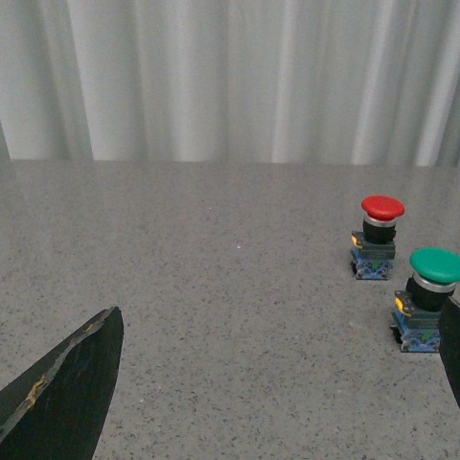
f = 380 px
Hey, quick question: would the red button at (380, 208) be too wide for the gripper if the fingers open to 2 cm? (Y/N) Y
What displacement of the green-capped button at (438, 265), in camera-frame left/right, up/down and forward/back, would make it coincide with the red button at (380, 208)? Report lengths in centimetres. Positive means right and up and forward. [-1.2, 4.5, 7.8]
